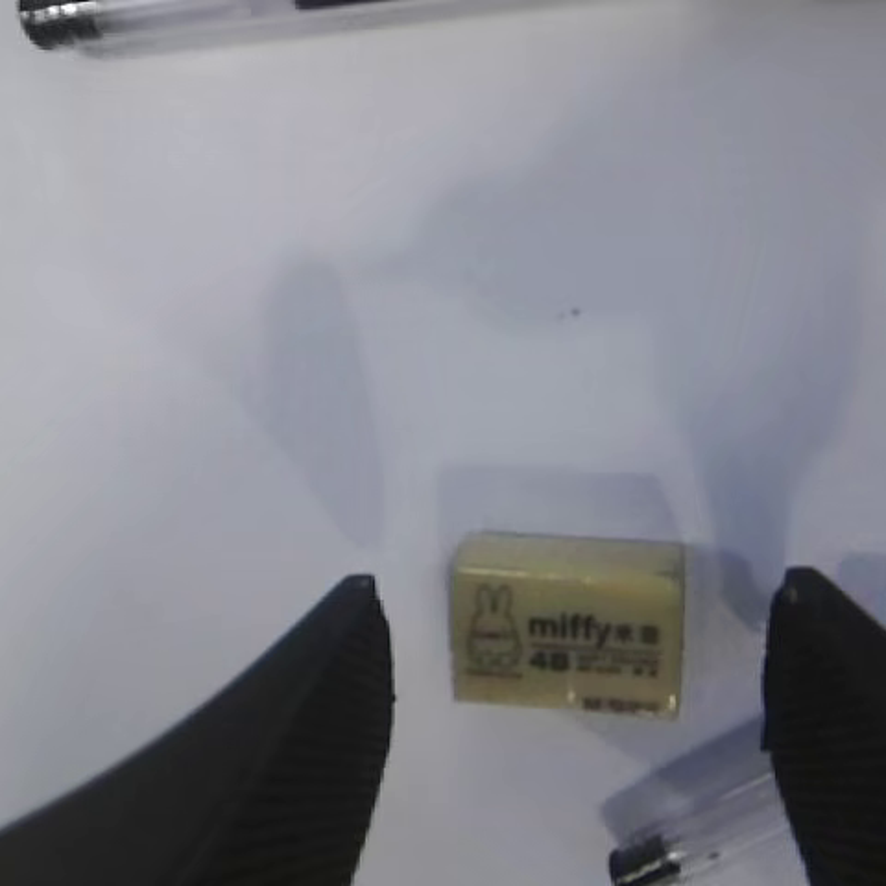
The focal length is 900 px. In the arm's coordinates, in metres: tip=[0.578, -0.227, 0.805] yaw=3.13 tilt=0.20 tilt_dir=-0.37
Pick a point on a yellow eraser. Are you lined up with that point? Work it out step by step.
Yellow eraser: pixel (567, 621)
Going straight down, the gripper lands at: (572, 594)
Gap right in the picture ≈ -0.001 m
Gap up in the picture ≈ -0.004 m
Picture right, in the arm's axes = (cos(yaw), sin(yaw)) = (cos(3.13), sin(3.13)) = (-1.000, 0.012)
Picture up, in the arm's axes = (-sin(yaw), cos(yaw)) = (-0.012, -1.000)
Move = gap right × picture right + gap up × picture up = -0.001 × (-1.000, 0.012) + (-0.004) × (-0.012, -1.000) = (0.001, 0.004) m
Goal = tip + move = (0.578, -0.227) + (0.001, 0.004) = (0.579, -0.223) m
Length of the move = √(0.001² + 0.004²) = 0.004 m
Lined up (within 0.02 m)? 0.004 < 0.02, so yes
